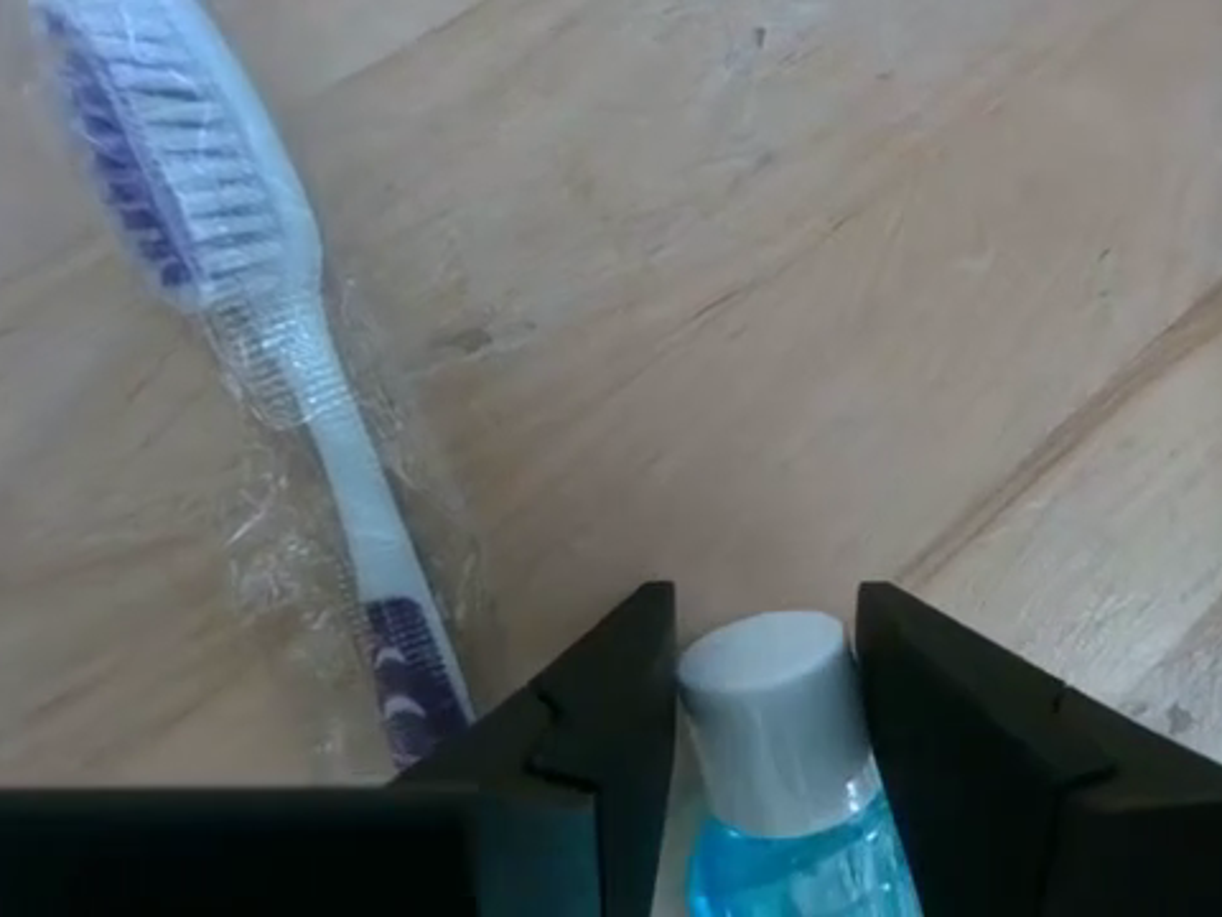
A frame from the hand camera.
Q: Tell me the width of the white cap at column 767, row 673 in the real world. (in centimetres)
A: Around 1.9 centimetres across.
